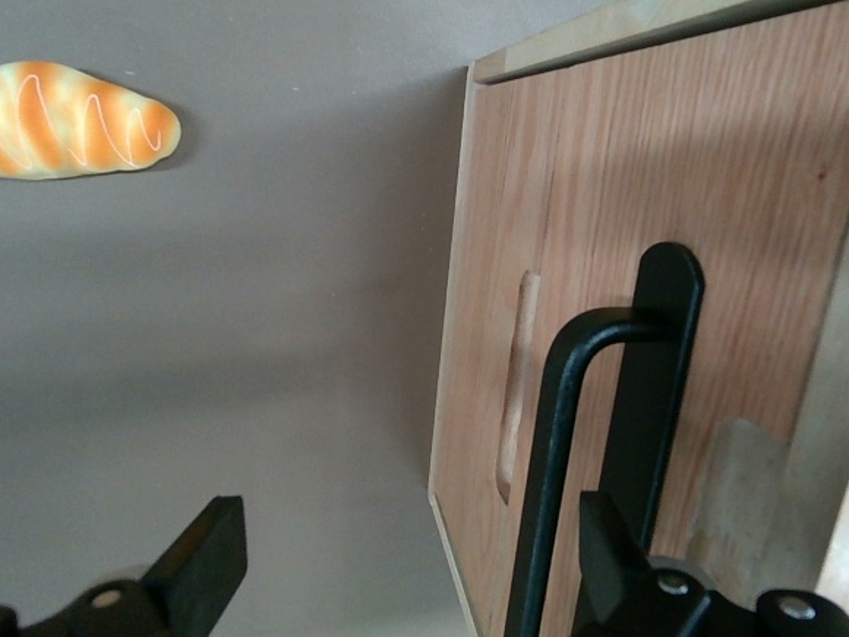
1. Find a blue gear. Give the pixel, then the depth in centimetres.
Not in the image
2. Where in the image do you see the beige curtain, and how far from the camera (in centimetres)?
Not in frame
